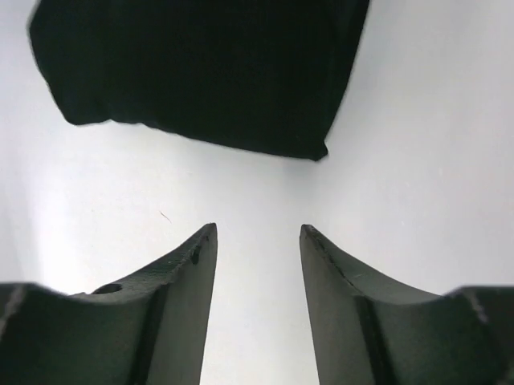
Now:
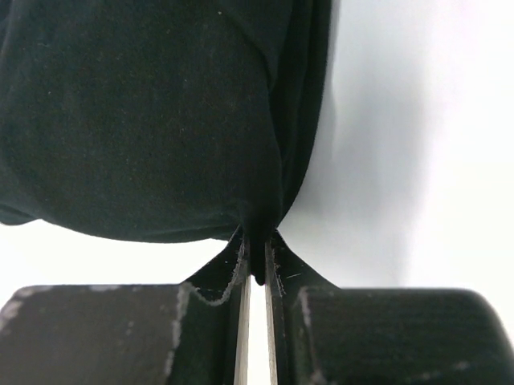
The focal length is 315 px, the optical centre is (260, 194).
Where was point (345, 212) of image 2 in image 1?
[360, 190]
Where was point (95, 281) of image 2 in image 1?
[119, 224]
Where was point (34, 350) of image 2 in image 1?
on the gripper
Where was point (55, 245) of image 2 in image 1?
[72, 191]
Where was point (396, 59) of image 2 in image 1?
[407, 114]
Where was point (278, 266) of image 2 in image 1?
on the gripper
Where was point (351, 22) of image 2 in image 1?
[389, 88]
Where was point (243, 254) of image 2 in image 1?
on the gripper
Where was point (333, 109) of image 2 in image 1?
[367, 131]
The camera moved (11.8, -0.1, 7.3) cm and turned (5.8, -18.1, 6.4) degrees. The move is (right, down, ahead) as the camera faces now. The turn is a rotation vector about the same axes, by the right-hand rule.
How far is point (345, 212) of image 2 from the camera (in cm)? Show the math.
Same point in image 1: (360, 190)
Lens distortion: small
With the camera's turn undone = (360, 190) rotated by (-5.8, 18.1, -6.4) degrees = (487, 205)
Shift in x = 487 - 345 = 142 px
Pixels from centre = 487 - 260 = 227 px
Depth = (focal length · move right - pixels from centre · move ahead) / shift = (315 · 11.8 - 227 · 7.3) / 142 = (3717 - 1657.1) / 142 = 2059.9 / 142 = 14.5 cm
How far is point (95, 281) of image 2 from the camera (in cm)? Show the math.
Same point in image 1: (119, 224)
Lens distortion: small
With the camera's turn undone = (119, 224) rotated by (-5.8, 18.1, -6.4) degrees = (231, 262)
Shift in x = 231 - 95 = 136 px
Pixels from centre = 231 - 260 = -29 px
Depth = (focal length · move right - pixels from centre · move ahead) / shift = (315 · 11.8 - (-29) · 7.3) / 136 = (3717 - (-211.7)) / 136 = 3928.7 / 136 = 28.9 cm
